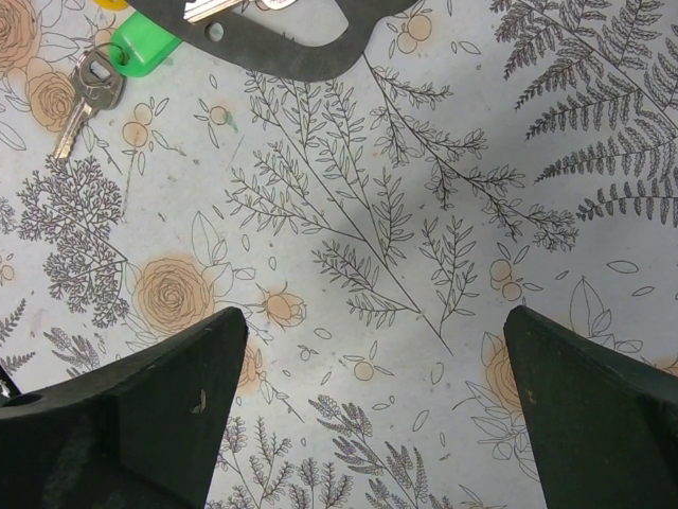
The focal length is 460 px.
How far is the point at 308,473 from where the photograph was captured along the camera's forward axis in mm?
227

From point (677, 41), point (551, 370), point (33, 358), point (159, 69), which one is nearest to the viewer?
point (551, 370)

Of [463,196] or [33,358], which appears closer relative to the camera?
[463,196]

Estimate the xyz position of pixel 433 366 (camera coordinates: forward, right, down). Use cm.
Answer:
(20.4, 4.3, 5.1)

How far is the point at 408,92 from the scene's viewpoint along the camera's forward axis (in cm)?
18.8

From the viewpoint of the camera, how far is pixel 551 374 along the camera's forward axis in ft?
0.35

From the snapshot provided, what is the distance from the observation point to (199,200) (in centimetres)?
21.6

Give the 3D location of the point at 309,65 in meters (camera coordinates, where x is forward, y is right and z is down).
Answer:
(0.195, -0.012, -0.080)

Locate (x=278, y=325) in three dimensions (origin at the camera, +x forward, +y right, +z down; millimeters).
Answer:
(218, -28, 33)

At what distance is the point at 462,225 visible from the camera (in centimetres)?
19.2

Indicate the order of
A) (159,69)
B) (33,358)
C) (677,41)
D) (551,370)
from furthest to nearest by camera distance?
(33,358) > (159,69) > (677,41) > (551,370)

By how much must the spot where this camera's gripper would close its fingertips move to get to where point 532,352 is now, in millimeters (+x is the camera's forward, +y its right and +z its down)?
(-29, 41, 7)

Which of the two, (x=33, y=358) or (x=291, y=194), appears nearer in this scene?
(x=291, y=194)

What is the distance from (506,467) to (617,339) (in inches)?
3.02

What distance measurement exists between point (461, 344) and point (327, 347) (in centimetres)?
6.1

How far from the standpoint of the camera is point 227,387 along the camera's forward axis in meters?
0.13

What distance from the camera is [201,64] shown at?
206 millimetres

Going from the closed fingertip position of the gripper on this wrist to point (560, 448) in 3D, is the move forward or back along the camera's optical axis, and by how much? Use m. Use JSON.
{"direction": "back", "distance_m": 0.048}

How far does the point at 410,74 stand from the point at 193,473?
0.16m

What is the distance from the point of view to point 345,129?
197 mm

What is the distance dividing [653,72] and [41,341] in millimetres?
309

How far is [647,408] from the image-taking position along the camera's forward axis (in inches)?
2.64

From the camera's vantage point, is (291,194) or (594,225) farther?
(291,194)

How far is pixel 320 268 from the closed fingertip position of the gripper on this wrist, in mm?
65

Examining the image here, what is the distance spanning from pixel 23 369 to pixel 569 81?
0.30 m

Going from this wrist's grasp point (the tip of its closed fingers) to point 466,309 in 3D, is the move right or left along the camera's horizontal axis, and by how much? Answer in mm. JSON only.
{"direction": "right", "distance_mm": 44}

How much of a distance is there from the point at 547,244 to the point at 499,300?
31 millimetres
